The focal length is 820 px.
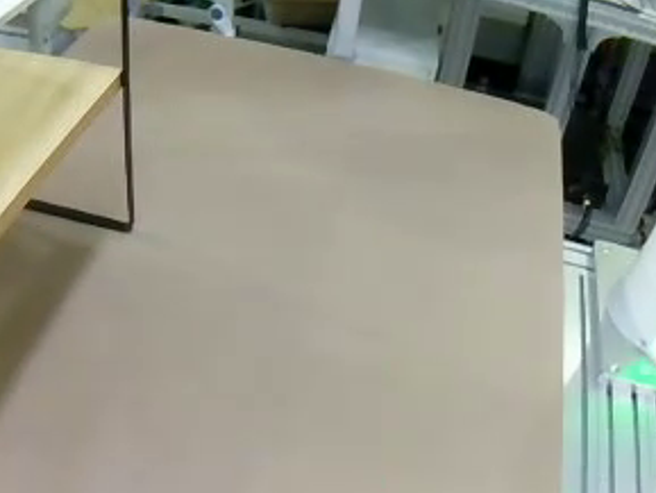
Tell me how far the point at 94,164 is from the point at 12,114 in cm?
23.4

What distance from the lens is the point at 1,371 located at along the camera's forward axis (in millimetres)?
580

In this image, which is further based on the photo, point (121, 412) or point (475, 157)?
point (475, 157)

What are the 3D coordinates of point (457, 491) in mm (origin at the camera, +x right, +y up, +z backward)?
(94, -172, -564)

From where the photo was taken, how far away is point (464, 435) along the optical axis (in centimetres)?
60.4

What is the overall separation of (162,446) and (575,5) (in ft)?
5.39

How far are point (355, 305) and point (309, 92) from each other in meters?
0.35

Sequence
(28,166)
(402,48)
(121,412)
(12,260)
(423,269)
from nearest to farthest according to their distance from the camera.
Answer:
(28,166) → (121,412) → (12,260) → (423,269) → (402,48)

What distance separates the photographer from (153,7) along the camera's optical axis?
2892mm

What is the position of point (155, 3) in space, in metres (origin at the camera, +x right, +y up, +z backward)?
(-0.618, 0.899, -2.899)

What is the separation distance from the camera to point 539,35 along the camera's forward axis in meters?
2.56

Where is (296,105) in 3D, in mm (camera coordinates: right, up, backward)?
(-34, 159, -925)

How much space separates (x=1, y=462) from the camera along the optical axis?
51.9 cm

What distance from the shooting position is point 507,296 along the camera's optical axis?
733mm

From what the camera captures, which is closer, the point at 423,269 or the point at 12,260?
the point at 12,260

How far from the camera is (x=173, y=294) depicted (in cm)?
66.8

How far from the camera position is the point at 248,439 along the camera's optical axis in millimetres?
572

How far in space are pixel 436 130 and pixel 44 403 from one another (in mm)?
551

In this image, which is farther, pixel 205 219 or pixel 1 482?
pixel 205 219

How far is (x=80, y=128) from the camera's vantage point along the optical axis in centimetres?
55.5

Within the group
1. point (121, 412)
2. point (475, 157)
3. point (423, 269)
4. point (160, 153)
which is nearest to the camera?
point (121, 412)

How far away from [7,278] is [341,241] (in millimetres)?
298

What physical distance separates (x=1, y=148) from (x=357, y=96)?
20.59 inches
